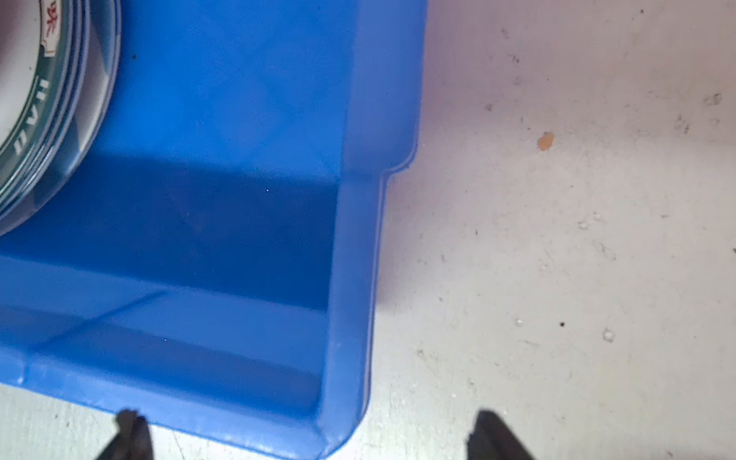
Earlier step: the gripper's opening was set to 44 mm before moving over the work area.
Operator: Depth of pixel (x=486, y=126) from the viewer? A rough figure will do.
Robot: 0.23m
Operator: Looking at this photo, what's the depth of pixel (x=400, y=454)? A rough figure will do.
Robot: 0.25m
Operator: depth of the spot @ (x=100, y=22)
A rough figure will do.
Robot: 0.23m
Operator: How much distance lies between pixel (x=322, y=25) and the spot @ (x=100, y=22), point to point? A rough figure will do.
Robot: 0.11m
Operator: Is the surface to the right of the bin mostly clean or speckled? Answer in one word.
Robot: Speckled
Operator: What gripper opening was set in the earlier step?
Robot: The gripper opening was set to 44 mm.
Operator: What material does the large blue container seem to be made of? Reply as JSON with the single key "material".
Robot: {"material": "plastic"}
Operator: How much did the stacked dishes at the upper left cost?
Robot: I can't tell what the dishes cost from a photo.
